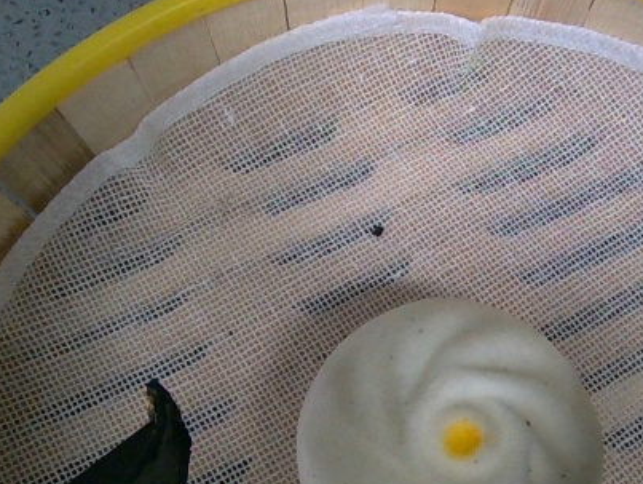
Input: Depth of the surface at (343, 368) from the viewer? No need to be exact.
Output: 11 centimetres
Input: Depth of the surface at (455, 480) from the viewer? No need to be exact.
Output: 9 centimetres
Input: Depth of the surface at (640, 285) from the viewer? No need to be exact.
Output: 14 centimetres
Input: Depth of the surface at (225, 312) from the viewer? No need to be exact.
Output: 14 centimetres
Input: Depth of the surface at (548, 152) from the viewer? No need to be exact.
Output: 15 centimetres
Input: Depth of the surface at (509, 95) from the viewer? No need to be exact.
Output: 15 centimetres
